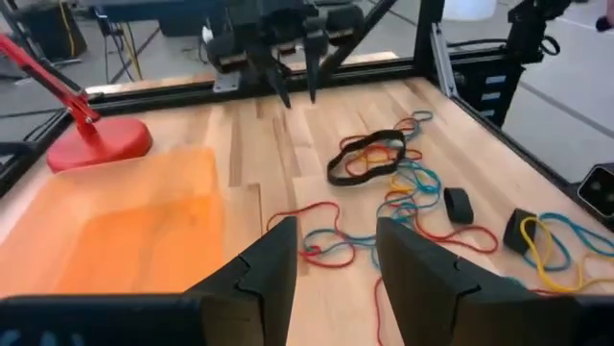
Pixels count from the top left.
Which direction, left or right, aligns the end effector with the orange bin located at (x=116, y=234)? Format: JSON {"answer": "left"}
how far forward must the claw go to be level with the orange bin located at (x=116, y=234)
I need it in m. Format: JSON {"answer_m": 0.219}
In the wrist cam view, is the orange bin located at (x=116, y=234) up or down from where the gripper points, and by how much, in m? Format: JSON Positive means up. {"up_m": -0.131}
